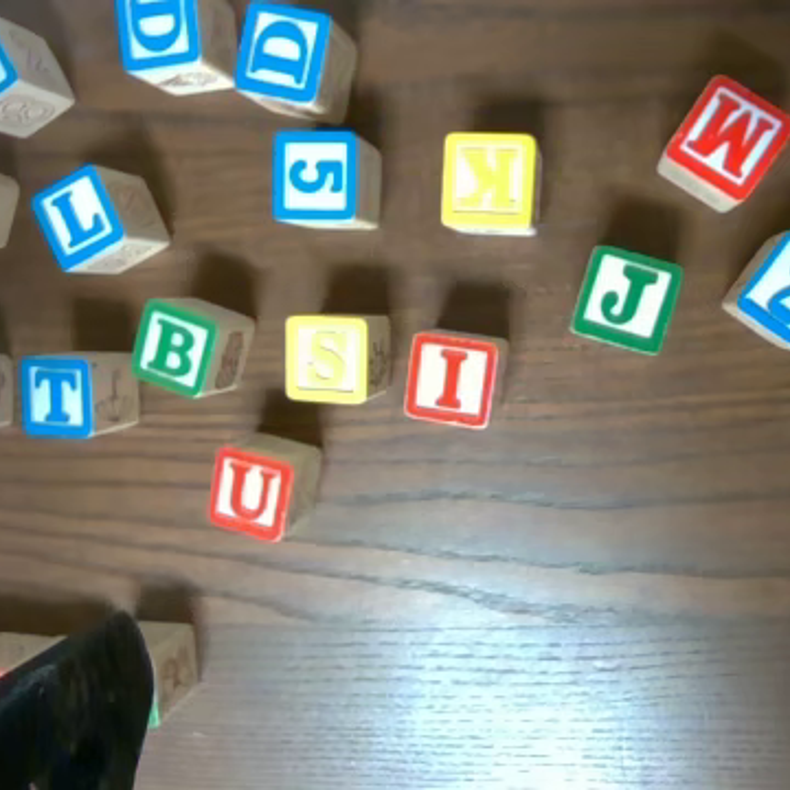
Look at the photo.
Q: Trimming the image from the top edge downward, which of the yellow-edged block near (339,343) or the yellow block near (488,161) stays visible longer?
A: The yellow-edged block.
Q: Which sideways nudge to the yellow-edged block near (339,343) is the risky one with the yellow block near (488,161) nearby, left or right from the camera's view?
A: Right.
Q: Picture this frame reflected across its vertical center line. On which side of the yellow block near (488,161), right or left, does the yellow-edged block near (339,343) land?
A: Right.
